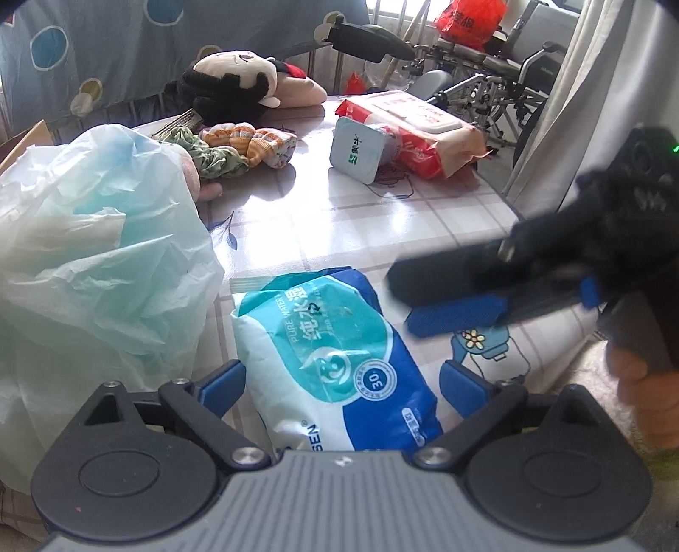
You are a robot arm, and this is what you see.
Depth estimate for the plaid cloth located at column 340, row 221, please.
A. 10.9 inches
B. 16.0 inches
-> A
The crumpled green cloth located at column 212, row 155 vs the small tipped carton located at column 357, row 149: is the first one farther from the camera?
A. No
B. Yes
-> A
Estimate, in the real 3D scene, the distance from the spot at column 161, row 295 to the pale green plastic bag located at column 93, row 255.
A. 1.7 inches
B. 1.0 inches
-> A
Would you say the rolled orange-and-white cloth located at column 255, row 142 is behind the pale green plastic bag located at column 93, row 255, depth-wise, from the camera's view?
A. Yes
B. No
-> A
